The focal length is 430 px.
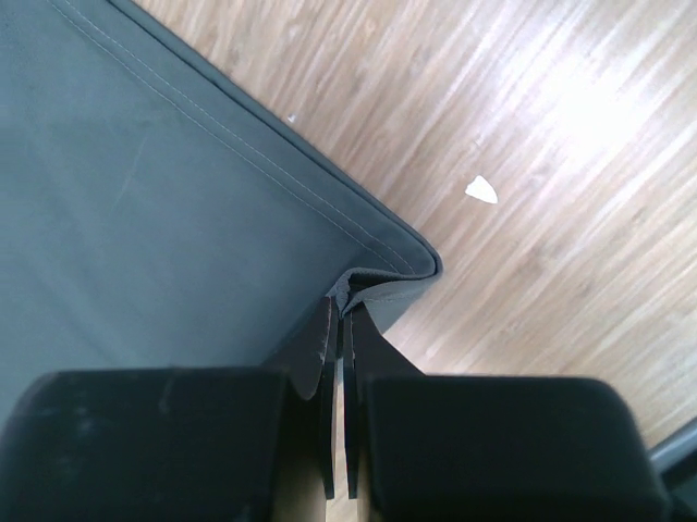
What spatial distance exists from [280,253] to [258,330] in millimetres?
51

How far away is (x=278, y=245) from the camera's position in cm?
21.8

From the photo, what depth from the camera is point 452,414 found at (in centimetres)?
3.3

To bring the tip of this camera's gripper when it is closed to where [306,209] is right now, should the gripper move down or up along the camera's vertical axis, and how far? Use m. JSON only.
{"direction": "up", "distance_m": 0.043}

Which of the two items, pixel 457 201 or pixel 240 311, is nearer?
pixel 457 201

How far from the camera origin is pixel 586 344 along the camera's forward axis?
0.660ft

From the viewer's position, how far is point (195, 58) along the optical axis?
0.614 feet

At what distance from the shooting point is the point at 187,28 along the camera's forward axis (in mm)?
184

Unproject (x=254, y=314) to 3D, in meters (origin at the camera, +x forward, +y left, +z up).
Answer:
(0.239, 0.054, -0.030)

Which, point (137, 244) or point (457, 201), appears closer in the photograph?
point (457, 201)

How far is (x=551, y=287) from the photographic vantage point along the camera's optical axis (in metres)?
0.194

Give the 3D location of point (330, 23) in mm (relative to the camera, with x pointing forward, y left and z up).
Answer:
(173, 8, 97)

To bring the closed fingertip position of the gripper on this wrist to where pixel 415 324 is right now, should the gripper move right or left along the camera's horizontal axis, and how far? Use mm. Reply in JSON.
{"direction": "right", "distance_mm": 35}

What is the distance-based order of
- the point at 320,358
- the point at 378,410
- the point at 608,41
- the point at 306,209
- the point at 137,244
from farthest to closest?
the point at 137,244 → the point at 306,209 → the point at 608,41 → the point at 320,358 → the point at 378,410

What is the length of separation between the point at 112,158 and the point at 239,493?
0.225m

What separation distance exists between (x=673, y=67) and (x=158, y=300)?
265 mm

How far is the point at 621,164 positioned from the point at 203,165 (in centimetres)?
18.6

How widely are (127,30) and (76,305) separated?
0.160m

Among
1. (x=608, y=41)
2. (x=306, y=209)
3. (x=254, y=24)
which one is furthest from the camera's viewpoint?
(x=306, y=209)

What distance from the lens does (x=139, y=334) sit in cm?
25.7

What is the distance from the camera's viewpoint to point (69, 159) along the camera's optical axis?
22.0 cm

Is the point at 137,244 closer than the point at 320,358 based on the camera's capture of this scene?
No

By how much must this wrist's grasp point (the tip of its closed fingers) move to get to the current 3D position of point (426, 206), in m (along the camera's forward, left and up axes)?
(0.042, -0.037, 0.042)

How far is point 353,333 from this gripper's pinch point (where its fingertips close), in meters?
0.039

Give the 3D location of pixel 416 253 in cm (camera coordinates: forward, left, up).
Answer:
(20.0, -3.1, 0.3)

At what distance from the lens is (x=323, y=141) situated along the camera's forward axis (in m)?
0.190

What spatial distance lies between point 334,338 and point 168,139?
147mm
